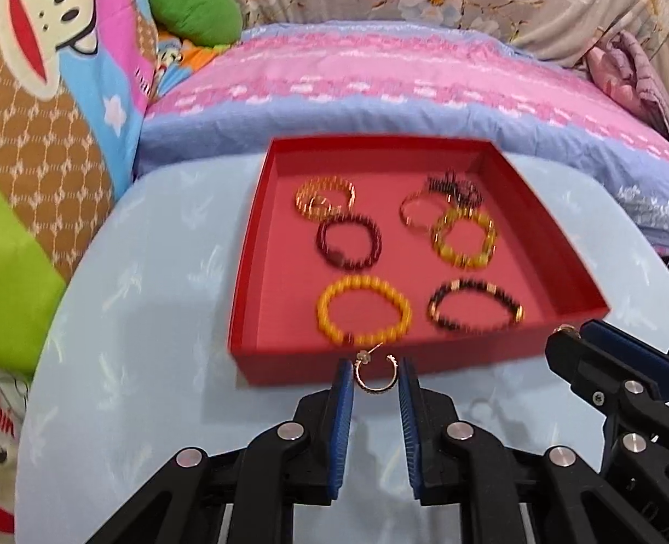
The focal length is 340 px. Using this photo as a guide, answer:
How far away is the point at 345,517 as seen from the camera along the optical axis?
0.487 ft

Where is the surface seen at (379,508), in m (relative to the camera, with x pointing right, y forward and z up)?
(0.021, 0.151, -0.130)

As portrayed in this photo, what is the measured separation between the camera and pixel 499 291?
0.237m

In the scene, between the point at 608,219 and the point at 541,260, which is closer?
the point at 541,260

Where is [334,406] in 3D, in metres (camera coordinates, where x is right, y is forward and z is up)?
(-0.001, 0.091, -0.038)

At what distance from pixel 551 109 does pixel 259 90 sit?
20.81 inches

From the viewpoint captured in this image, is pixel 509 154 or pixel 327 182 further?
pixel 509 154

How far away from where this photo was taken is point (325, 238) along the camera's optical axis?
28.7 centimetres

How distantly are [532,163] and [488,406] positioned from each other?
36.3 cm

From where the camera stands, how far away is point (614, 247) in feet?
0.910

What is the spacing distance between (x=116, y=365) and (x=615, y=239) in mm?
505

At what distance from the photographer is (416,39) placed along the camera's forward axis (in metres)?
0.816

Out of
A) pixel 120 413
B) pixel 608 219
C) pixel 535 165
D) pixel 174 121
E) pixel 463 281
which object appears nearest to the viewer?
pixel 120 413

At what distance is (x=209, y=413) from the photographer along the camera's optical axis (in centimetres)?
19.1

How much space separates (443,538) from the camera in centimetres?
13.5

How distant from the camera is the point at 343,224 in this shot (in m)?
0.303

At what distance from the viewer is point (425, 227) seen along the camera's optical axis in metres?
0.290

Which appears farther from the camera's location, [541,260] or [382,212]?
[382,212]

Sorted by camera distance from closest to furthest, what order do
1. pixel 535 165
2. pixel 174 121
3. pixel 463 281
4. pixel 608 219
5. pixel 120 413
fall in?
pixel 120 413
pixel 463 281
pixel 608 219
pixel 535 165
pixel 174 121

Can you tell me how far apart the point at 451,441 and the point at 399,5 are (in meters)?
1.248

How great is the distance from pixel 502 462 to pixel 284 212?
289 mm

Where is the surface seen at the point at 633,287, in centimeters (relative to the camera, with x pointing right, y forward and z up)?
(29.8, 23.9, -1.5)

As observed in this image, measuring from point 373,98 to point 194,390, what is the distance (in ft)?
1.422
